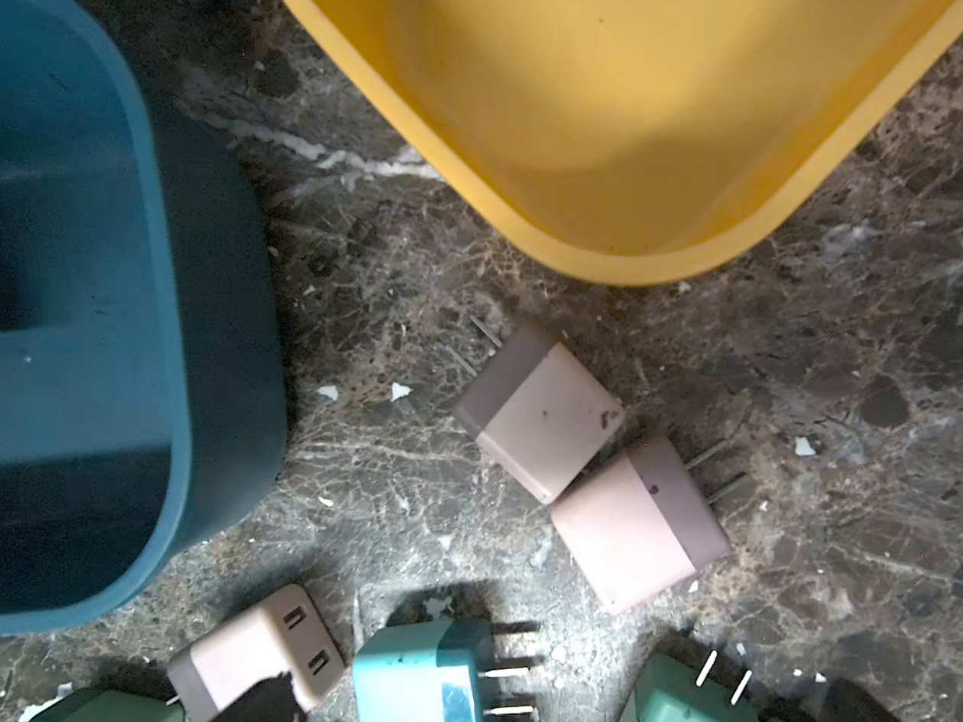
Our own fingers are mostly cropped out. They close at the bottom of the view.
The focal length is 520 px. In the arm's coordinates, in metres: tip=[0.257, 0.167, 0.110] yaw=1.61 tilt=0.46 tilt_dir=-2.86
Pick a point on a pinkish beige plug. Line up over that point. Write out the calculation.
Pinkish beige plug: pixel (642, 533)
Where the gripper would land: (580, 567)
Error right in the picture ≈ 0.019 m
Error up in the picture ≈ 0.011 m
Picture right, in the arm's axes = (cos(yaw), sin(yaw)) = (cos(1.61), sin(1.61)) = (-0.039, 0.999)
Picture up, in the arm's axes = (-sin(yaw), cos(yaw)) = (-0.999, -0.039)
Move = error right × picture right + error up × picture up = 0.019 × (-0.039, 0.999) + 0.011 × (-0.999, -0.039) = (-0.012, 0.019) m
Goal = tip + move = (0.257, 0.167) + (-0.012, 0.019) = (0.245, 0.186) m
Distance to move = √((-0.012)² + 0.019²) = 0.022 m
Lined up before the move (within 0.02 m)? 0.022 ≥ 0.02, so no
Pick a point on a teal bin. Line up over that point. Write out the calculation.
Teal bin: pixel (18, 487)
Where the gripper would land: (580, 567)
Error right in the picture ≈ -0.232 m
Error up in the picture ≈ 0.016 m
Picture right, in the arm's axes = (cos(yaw), sin(yaw)) = (cos(1.61), sin(1.61)) = (-0.039, 0.999)
Picture up, in the arm's axes = (-sin(yaw), cos(yaw)) = (-0.999, -0.039)
Move = error right × picture right + error up × picture up = -0.232 × (-0.039, 0.999) + 0.016 × (-0.999, -0.039) = (-0.007, -0.232) m
Goal = tip + move = (0.257, 0.167) + (-0.007, -0.232) = (0.250, -0.065) m
Distance to move = √((-0.007)² + (-0.232)²) = 0.232 m
Lined up before the move (within 0.02 m)? 0.232 ≥ 0.02, so no
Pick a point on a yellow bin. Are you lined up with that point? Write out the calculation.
Yellow bin: pixel (636, 88)
Where the gripper would land: (580, 567)
Error right in the picture ≈ 0.018 m
Error up in the picture ≈ 0.152 m
Picture right, in the arm's axes = (cos(yaw), sin(yaw)) = (cos(1.61), sin(1.61)) = (-0.039, 0.999)
Picture up, in the arm's axes = (-sin(yaw), cos(yaw)) = (-0.999, -0.039)
Move = error right × picture right + error up × picture up = 0.018 × (-0.039, 0.999) + 0.152 × (-0.999, -0.039) = (-0.153, 0.012) m
Goal = tip + move = (0.257, 0.167) + (-0.153, 0.012) = (0.104, 0.179) m
Distance to move = √((-0.153)² + 0.012²) = 0.153 m
Lined up (within 0.02 m)? 0.153 ≥ 0.02, so no
